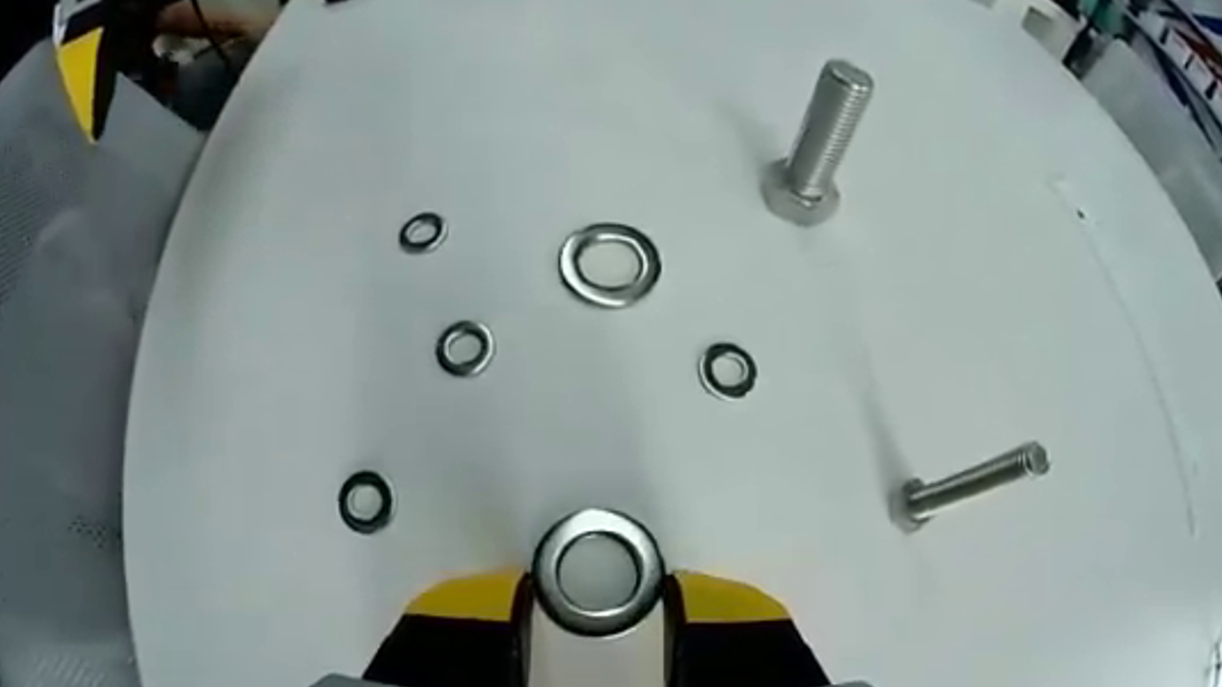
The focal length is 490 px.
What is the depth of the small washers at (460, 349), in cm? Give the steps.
Real span ~ 1.9 cm
Edges: (435, 349), (493, 349)
Span in the image = 493 - 435 = 58 px
Distance from the camera = focal length * real span / span in the image = 490 * 1.9 / 58 = 16.1 cm
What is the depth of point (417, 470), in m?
0.135
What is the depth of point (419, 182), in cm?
18.5
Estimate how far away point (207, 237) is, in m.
0.182
